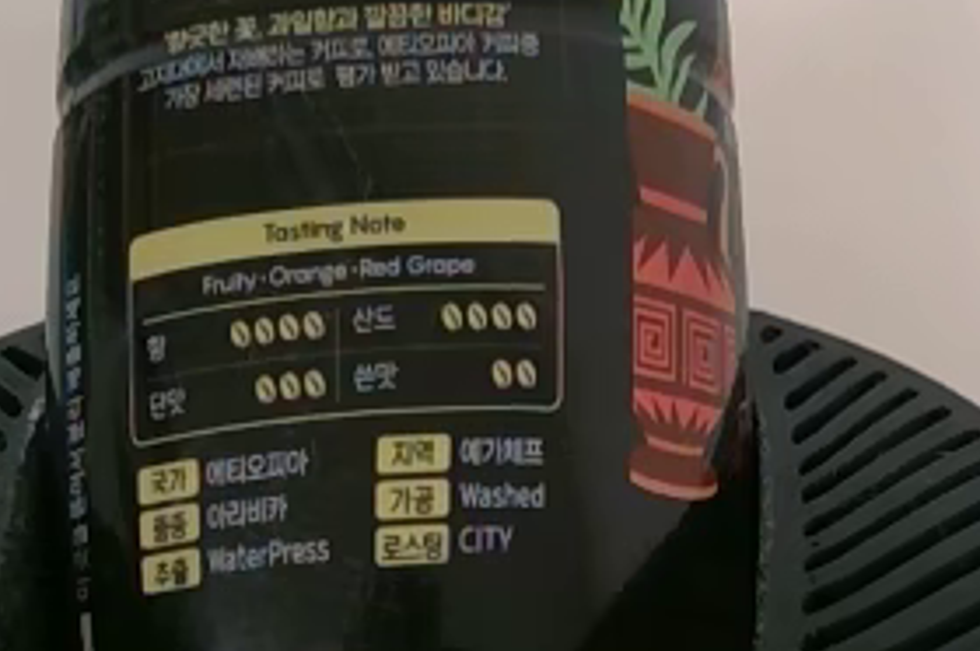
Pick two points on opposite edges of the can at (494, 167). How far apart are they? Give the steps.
Actual span ≈ 5.4 cm
Edge pixels: (57, 179), (736, 161)
Span in the image = √((736 − 57)² + (179 − 161)²) = 679 px
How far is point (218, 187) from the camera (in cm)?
10.0
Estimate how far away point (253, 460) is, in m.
0.096
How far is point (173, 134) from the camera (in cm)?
10.1
